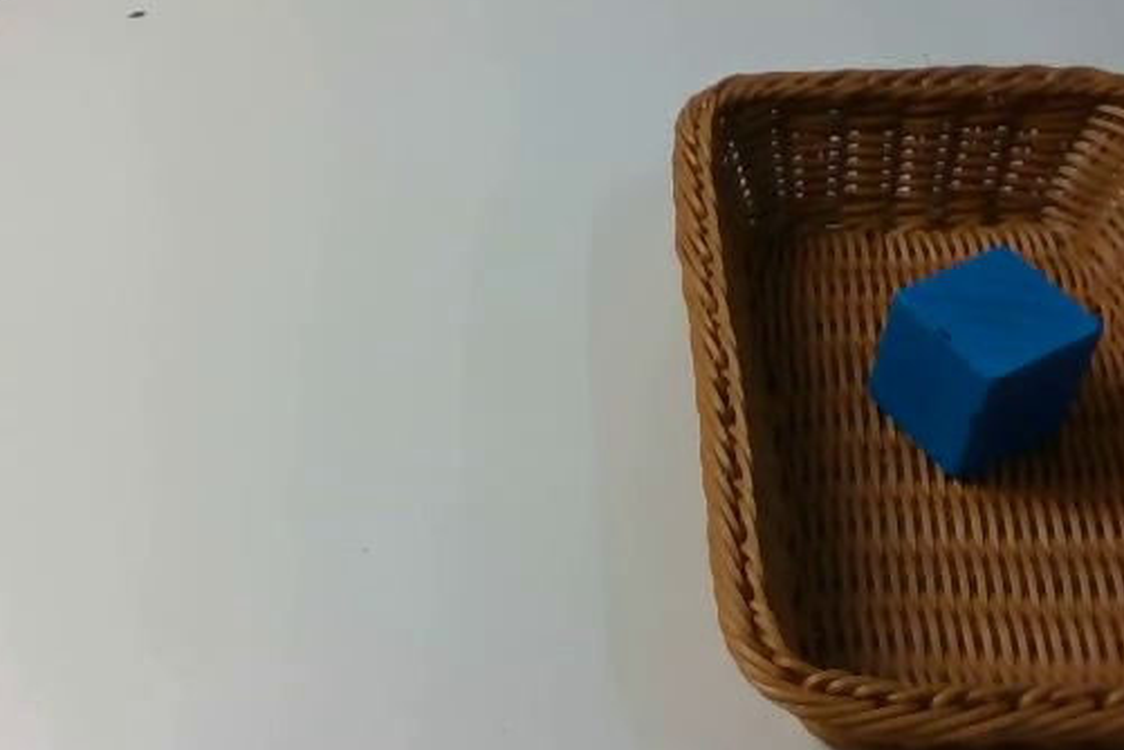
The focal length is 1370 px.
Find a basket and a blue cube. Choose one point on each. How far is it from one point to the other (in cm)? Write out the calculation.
Basket: at (911, 607), depth ~ 45.8 cm
Blue cube: at (986, 349), depth ~ 45.8 cm
Difference in the image plane ~ 8.9 cm
Depth difference = 45.8 - 45.8 = 0.0 cm
Distance = sqrt(difference in the image plane**2 + depth difference**2) = sqrt(8.9**2 + 0.0**2) = 8.9 cm
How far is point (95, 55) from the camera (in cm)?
71.2
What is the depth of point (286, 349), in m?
0.565
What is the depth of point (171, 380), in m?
0.556
